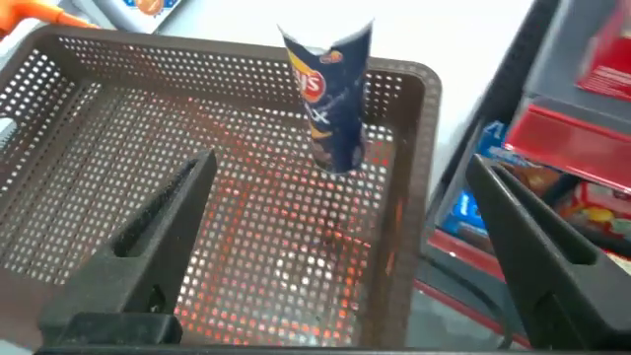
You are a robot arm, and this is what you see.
What distance separates the spot at (394, 180) from the camera? In meters, please. Reply in plain English. -> Looks like 0.341 meters.
What distance separates the spot at (149, 143) from the camera? In meters, please. Reply in plain English. -> Looks like 0.425 meters.
What distance separates the spot at (34, 240) from the camera? In meters, please. Reply in plain English. -> Looks like 0.399 meters.
What distance separates the can at (331, 94) from the camera? In meters, please. Reply in plain English. -> Looks like 0.230 meters.
What distance separates the spot at (516, 189) from the camera? In meters, please. Reply in plain English. -> Looks like 0.104 meters.
What distance separates the spot at (206, 321) from the camera? In meters, please. Reply in plain English. -> Looks like 0.328 meters.
Tell me how far into the scene the spot at (287, 32) sits, measured from the camera. In meters, please. Reply in plain English. -> The spot at (287, 32) sits about 0.191 meters away.
camera to the spot at (347, 53) distance pls
In meters, please. Reply in plain English. -> Its depth is about 0.200 meters.
